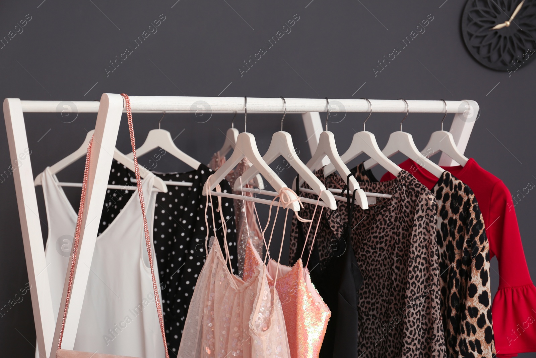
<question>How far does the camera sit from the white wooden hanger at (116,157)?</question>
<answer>It's 1.85 meters away.</answer>
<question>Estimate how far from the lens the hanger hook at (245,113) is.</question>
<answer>It's about 1.58 meters away.</answer>
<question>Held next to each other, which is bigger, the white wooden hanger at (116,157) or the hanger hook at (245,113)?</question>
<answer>I'd go with the white wooden hanger.</answer>
